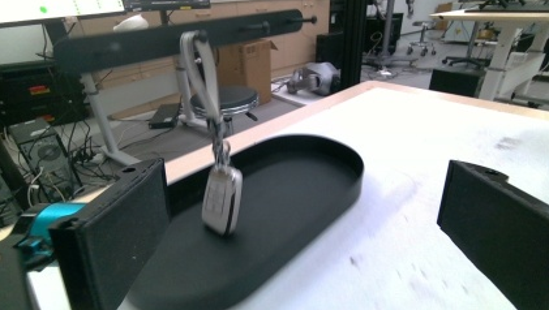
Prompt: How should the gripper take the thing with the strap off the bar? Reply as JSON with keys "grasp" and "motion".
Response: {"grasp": "pinch the hard grey body gently, avoiding the buttons", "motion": "slide the loop along the bar and off its free end without yanking"}

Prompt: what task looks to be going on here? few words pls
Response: Hanging or unhanging a key fob

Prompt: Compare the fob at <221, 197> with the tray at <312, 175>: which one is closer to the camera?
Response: the fob

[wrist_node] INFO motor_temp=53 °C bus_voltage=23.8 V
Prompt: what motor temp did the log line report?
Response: The motor temp was 53 °C.

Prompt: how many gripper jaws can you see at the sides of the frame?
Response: There are two gripper jaws in view.

